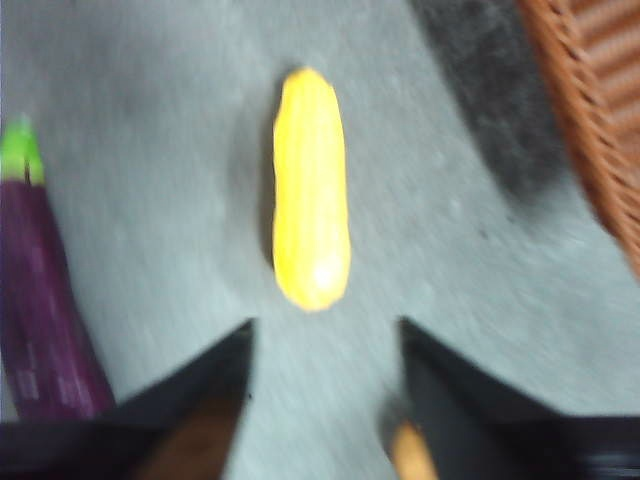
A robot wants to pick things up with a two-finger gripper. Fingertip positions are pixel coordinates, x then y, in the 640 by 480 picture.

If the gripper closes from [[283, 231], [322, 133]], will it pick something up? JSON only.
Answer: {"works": false, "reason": "too_narrow"}

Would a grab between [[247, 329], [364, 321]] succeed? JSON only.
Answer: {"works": false, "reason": "slips"}

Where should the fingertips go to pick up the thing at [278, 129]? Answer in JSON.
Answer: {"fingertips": [[253, 187], [350, 194]]}

